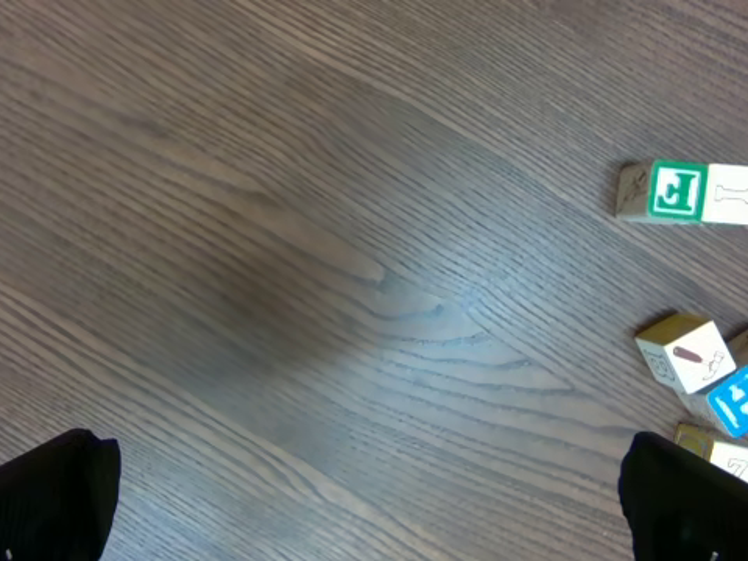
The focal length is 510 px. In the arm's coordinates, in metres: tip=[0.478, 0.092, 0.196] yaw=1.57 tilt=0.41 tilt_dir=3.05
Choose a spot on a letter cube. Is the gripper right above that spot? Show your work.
Letter cube: at (683, 345)
Spot straight below the gripper: (335, 324)
Error right in the image ≈ 0.186 m
Error up in the image ≈ -0.007 m
Image right, in the arm's axes = (cos(yaw), sin(yaw)) = (cos(1.57), sin(1.57)) = (0.001, 1.000)
Image up, in the arm's axes = (-sin(yaw), cos(yaw)) = (-1.000, 0.001)
Move = error right * image right + error up * image up = 0.186 * (0.001, 1.000) + (-0.007) * (-1.000, 0.001) = (0.007, 0.186) m
Target = tip + move = (0.478, 0.092) + (0.007, 0.186) = (0.485, 0.278) m
Distance to move = sqrt(0.007^2 + 0.186^2) = 0.186 m
Lined up (within 0.02 m)? 0.186 >= 0.02, so no
